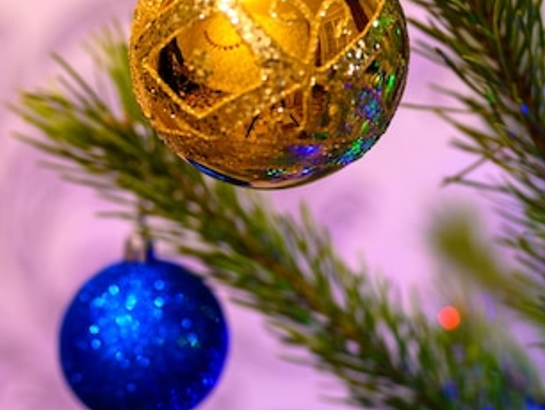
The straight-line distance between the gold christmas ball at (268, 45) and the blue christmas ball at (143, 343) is 14 cm.
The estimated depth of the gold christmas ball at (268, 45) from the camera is 35 cm.
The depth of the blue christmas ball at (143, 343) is 45 cm.
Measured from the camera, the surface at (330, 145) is 37 cm away.
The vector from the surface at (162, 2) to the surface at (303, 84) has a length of 4 cm.
